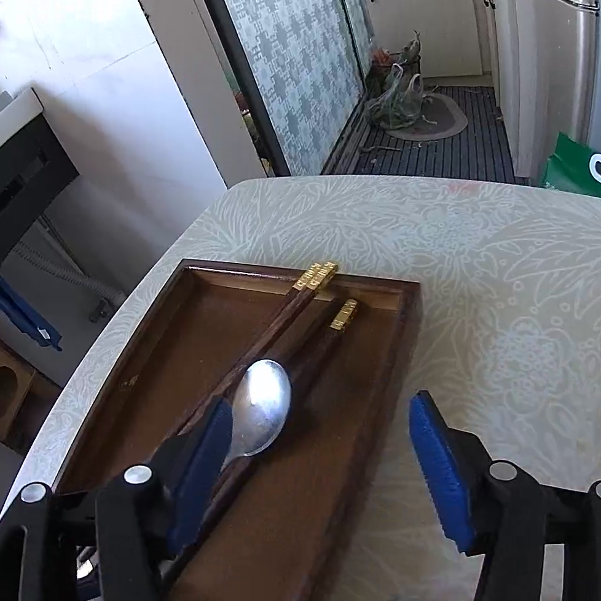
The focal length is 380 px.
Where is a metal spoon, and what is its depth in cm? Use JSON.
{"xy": [260, 403], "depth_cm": 17.7}
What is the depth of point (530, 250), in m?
0.23
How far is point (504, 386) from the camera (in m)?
0.18
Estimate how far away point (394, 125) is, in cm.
145.6
